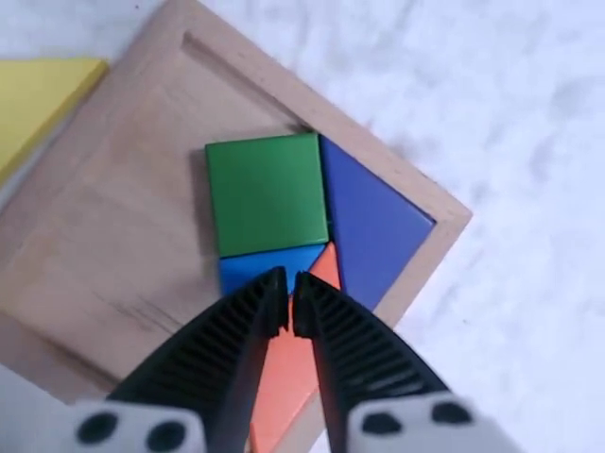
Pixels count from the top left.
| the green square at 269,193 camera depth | 13.3 centimeters. |
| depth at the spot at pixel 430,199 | 14.0 centimeters. |
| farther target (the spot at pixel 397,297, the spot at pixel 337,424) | The spot at pixel 397,297. |
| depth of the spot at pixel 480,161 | 15.1 centimeters. |
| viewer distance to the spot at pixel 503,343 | 15.3 centimeters. |
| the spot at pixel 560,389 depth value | 15.6 centimeters. |
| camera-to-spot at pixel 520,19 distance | 15.1 centimeters. |
